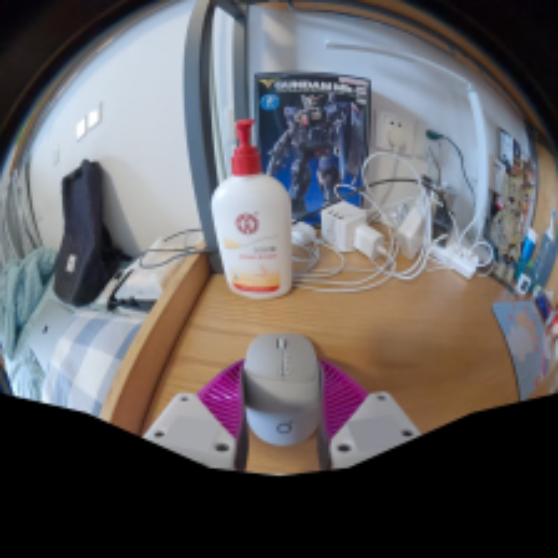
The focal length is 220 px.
**Question:** In this picture, how far from the camera is the spot at (312, 210)?
**Answer:** About 49.6 cm.

**Question:** the depth at the spot at (165, 145)?
**Answer:** About 45.2 cm.

**Question:** Range to the spot at (103, 240)?
**Answer:** About 62.5 cm.

**Question:** Say the depth of the spot at (168, 200).
**Answer:** About 56.7 cm.

